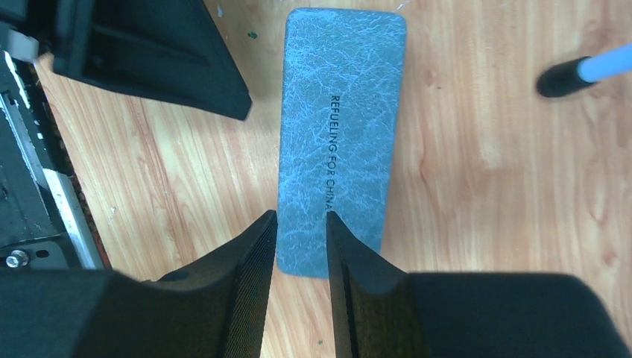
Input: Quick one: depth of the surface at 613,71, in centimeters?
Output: 16.0 centimeters.
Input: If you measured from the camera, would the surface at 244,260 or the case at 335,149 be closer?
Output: The surface at 244,260.
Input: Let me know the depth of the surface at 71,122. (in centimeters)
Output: 22.8 centimeters.
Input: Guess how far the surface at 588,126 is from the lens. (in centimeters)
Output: 20.5 centimeters.
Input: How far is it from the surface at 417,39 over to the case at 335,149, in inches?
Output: 3.5 inches.
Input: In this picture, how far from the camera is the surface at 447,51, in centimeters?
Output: 20.1 centimeters.
